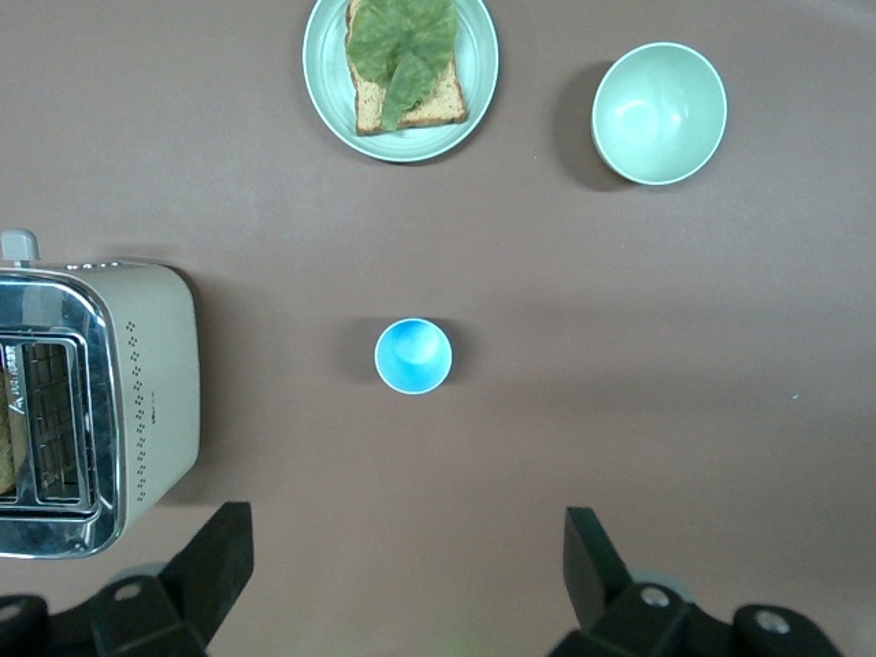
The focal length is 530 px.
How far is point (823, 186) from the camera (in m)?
0.593
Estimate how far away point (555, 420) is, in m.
0.635
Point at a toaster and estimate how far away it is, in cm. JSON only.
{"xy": [99, 336], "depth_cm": 42.5}
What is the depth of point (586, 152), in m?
0.581
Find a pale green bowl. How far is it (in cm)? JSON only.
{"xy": [659, 122], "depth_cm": 56.5}
